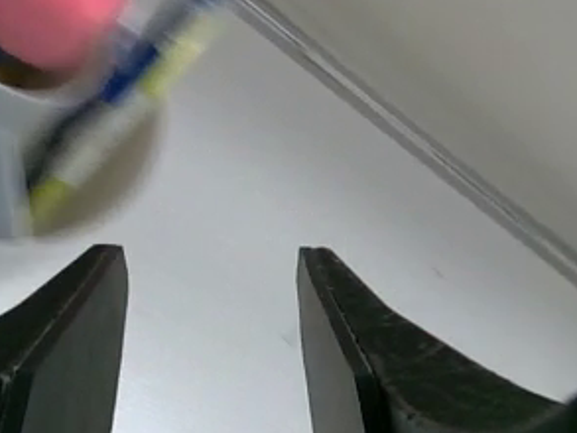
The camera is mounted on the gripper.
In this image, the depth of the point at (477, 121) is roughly 0.63 m.
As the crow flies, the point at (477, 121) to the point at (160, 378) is 0.37 m.
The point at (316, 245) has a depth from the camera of 0.50 m.
